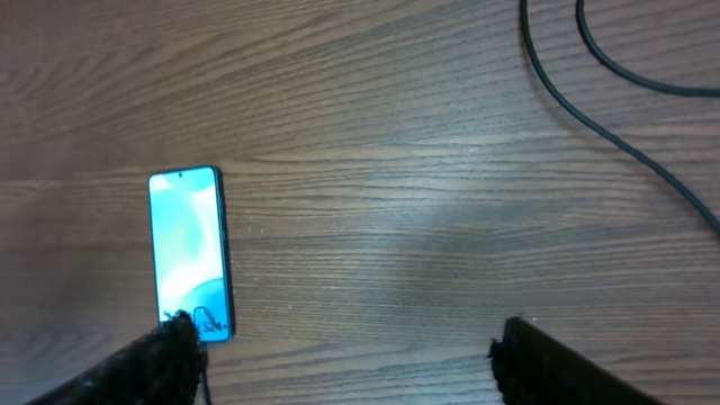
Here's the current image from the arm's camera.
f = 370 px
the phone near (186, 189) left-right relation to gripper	Left.
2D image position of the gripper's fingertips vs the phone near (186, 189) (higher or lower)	Lower.
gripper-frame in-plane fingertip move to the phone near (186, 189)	15.7 centimeters left and 5.8 centimeters down.
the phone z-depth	33.2 centimeters.
